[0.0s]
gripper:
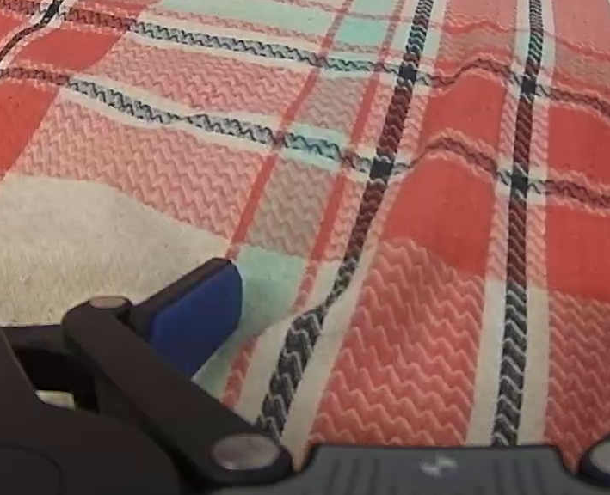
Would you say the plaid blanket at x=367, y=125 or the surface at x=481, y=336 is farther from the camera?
the plaid blanket at x=367, y=125
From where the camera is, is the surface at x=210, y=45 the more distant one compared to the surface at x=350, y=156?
yes
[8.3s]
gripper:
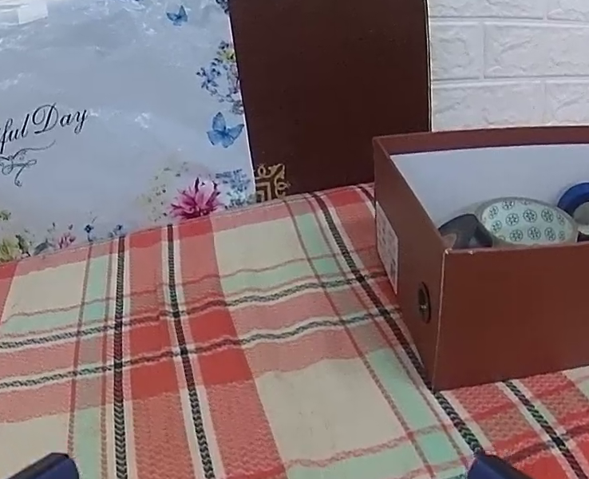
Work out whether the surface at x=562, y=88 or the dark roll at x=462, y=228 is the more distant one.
the surface at x=562, y=88
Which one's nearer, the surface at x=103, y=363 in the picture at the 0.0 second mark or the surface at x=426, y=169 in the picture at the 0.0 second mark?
the surface at x=103, y=363 in the picture at the 0.0 second mark
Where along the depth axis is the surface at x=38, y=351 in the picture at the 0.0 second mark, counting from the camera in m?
0.095 metres
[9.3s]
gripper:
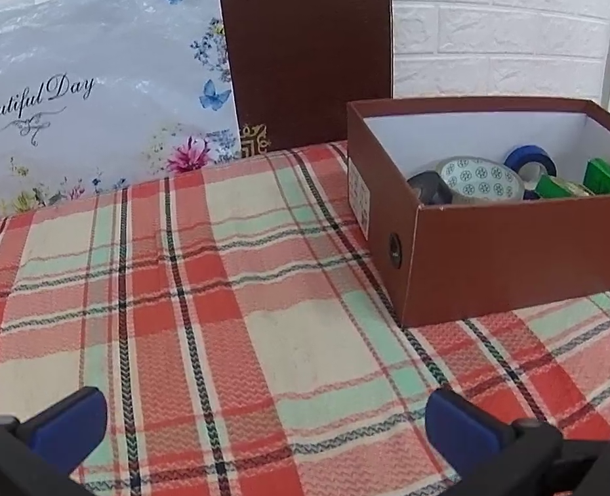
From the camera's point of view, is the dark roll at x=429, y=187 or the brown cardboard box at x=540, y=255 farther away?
the dark roll
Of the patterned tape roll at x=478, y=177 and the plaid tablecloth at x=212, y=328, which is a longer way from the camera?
the patterned tape roll
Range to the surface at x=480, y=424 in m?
0.104 metres
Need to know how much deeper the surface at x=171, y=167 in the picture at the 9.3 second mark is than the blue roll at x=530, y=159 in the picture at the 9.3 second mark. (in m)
0.107 metres
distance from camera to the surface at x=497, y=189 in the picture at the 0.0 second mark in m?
0.181 metres
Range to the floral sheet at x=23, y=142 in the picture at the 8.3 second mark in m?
0.542 metres
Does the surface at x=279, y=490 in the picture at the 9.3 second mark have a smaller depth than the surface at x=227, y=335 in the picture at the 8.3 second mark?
yes
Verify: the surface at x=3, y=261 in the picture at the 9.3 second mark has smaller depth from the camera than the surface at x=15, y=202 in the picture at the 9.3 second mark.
yes
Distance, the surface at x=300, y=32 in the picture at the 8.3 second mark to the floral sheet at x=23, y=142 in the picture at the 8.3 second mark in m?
0.294 metres
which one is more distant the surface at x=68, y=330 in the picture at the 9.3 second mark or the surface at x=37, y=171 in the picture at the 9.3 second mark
the surface at x=37, y=171 in the picture at the 9.3 second mark
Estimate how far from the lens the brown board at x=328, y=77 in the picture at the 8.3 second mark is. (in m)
0.603 metres
